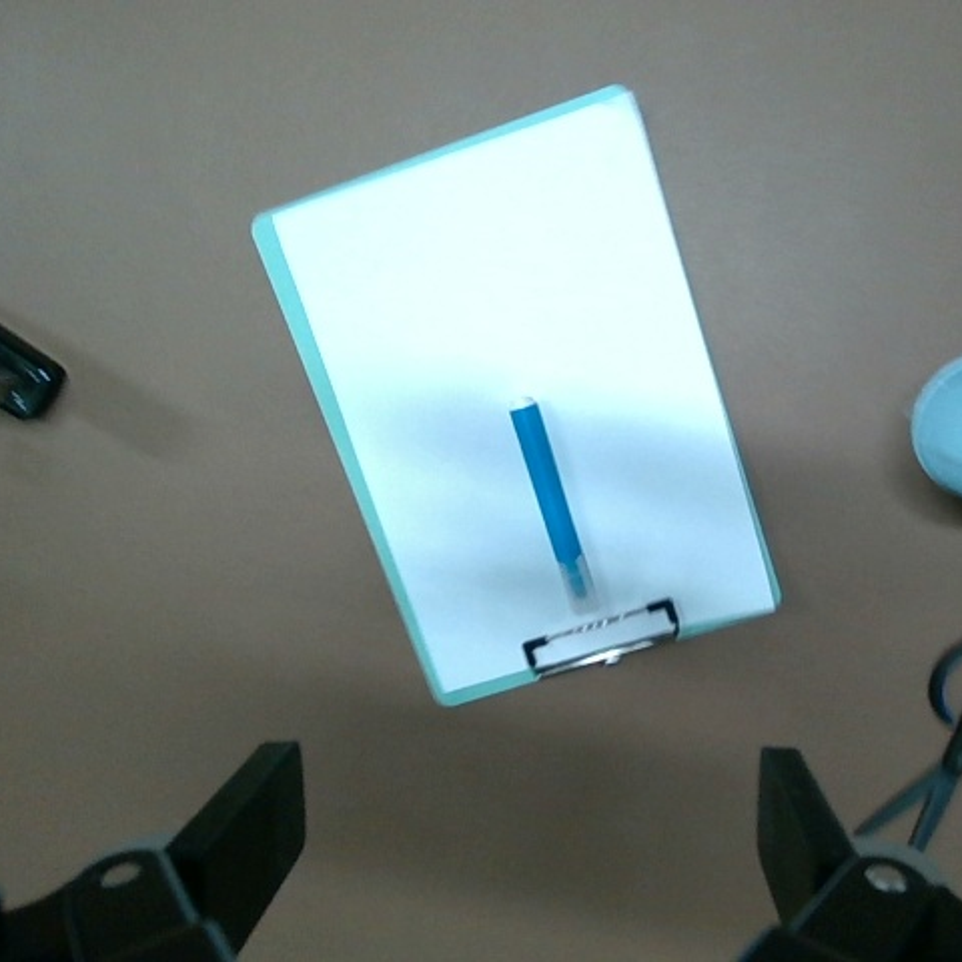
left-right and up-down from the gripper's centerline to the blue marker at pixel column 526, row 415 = 2.2 centimetres left and 6.6 centimetres up
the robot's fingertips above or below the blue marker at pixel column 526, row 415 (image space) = below
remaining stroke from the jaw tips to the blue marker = 28.3 centimetres
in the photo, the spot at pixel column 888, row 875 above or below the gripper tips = below
